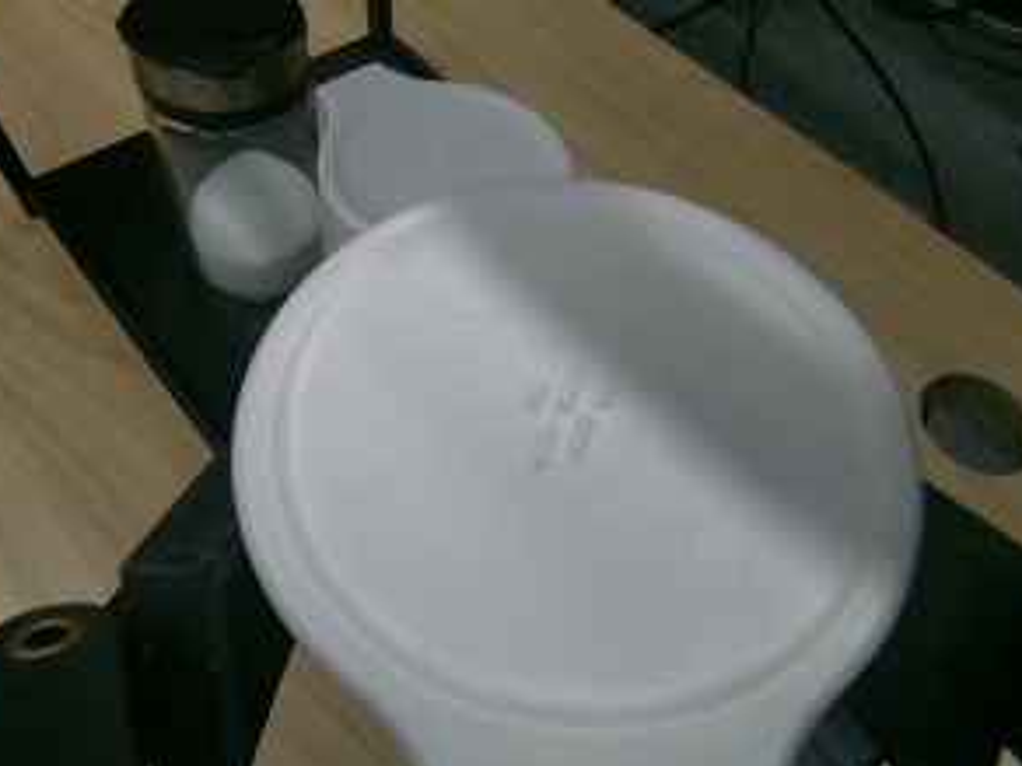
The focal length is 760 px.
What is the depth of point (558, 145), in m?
0.181
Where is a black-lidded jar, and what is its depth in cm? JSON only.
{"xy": [222, 61], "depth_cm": 22.5}
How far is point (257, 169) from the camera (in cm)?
25.8
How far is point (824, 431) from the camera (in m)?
0.063
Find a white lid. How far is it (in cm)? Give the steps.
Location: (575, 473)
Edge pixels: (243, 510), (918, 510)
Span in pixels = 918 - 243 = 675 px
Physical span ≈ 5.4 cm
Depth = focal length × physical span / span in pixels = 760 × 5.4 / 675 = 6.1 cm
